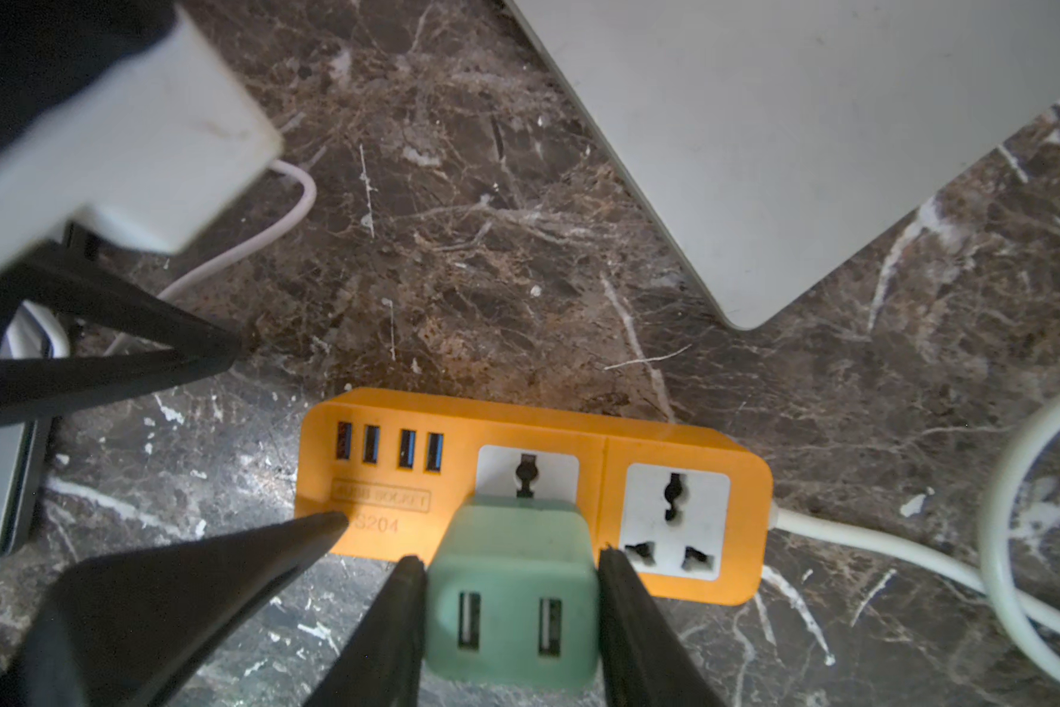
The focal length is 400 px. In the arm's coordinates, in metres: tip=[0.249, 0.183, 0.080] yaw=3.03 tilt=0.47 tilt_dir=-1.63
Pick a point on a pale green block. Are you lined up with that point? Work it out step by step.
Pale green block: at (515, 551)
Spot straight below the gripper: (513, 574)
Error right in the picture ~ 0.000 m
Error up in the picture ~ 0.006 m
Picture right, in the arm's axes = (cos(yaw), sin(yaw)) = (cos(3.03), sin(3.03)) = (-0.994, 0.111)
Picture up, in the arm's axes = (-sin(yaw), cos(yaw)) = (-0.111, -0.994)
Move = error right * picture right + error up * picture up = 0.000 * (-0.994, 0.111) + 0.006 * (-0.111, -0.994) = (-0.001, -0.006) m
Target = tip + move = (0.249, 0.183) + (-0.001, -0.006) = (0.248, 0.177) m
Length of the move = sqrt((-0.001)**2 + (-0.006)**2) = 0.006 m
Lined up (within 0.02 m)? 0.006 < 0.02, so yes
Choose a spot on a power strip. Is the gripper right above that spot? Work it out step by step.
Power strip: at (670, 491)
Spot straight below the gripper: (513, 574)
Error right in the picture ~ 0.052 m
Error up in the picture ~ 0.005 m
Picture right, in the arm's axes = (cos(yaw), sin(yaw)) = (cos(3.03), sin(3.03)) = (-0.994, 0.111)
Picture up, in the arm's axes = (-sin(yaw), cos(yaw)) = (-0.111, -0.994)
Move = error right * picture right + error up * picture up = 0.052 * (-0.994, 0.111) + 0.005 * (-0.111, -0.994) = (-0.052, 0.001) m
Target = tip + move = (0.249, 0.183) + (-0.052, 0.001) = (0.197, 0.184) m
Length of the move = sqrt((-0.052)**2 + 0.001**2) = 0.052 m
Lined up (within 0.02 m)? 0.052 >= 0.02, so no
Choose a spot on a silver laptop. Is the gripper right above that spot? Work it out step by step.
Silver laptop: at (785, 113)
Spot straight below the gripper: (513, 574)
Error right in the picture ~ 0.096 m
Error up in the picture ~ 0.129 m
Picture right, in the arm's axes = (cos(yaw), sin(yaw)) = (cos(3.03), sin(3.03)) = (-0.994, 0.111)
Picture up, in the arm's axes = (-sin(yaw), cos(yaw)) = (-0.111, -0.994)
Move = error right * picture right + error up * picture up = 0.096 * (-0.994, 0.111) + 0.129 * (-0.111, -0.994) = (-0.110, -0.118) m
Target = tip + move = (0.249, 0.183) + (-0.110, -0.118) = (0.139, 0.065) m
Length of the move = sqrt((-0.110)**2 + (-0.118)**2) = 0.161 m
Lined up (within 0.02 m)? 0.161 >= 0.02, so no
